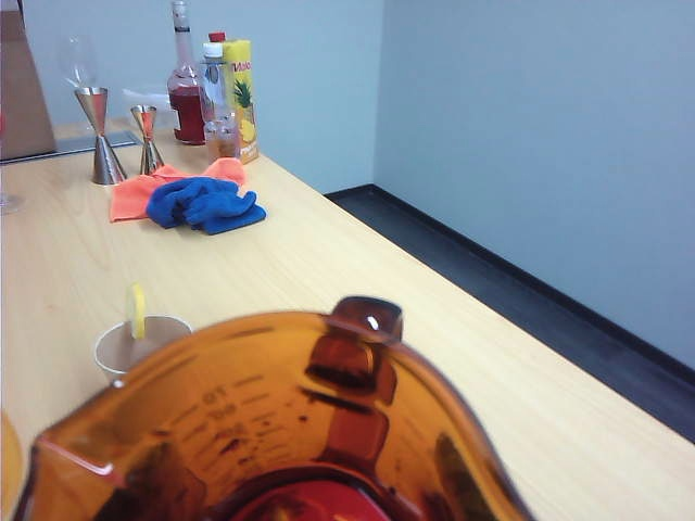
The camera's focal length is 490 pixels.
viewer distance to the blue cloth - 740 mm.
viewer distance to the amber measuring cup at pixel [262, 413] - 85 mm.
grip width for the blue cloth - 84 mm.
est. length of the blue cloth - 174 mm.
